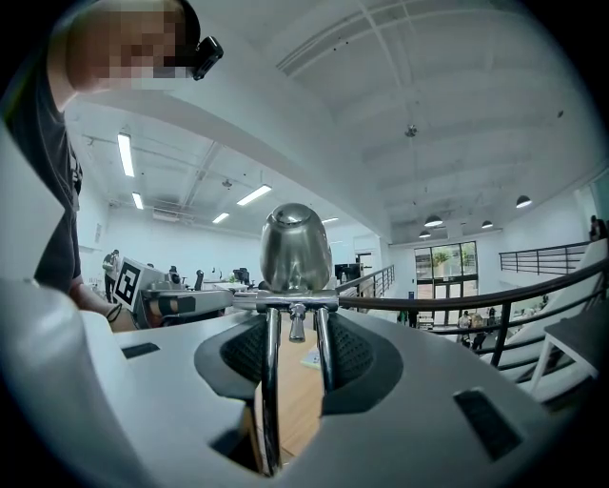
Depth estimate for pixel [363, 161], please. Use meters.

It's 3.4 m away.

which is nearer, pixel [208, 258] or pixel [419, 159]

Looks like pixel [419, 159].

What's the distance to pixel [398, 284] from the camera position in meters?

6.9 m, roughly.

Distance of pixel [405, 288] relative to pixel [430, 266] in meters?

About 1.9 m apart.

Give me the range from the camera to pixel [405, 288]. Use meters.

Maybe 6.7 m.

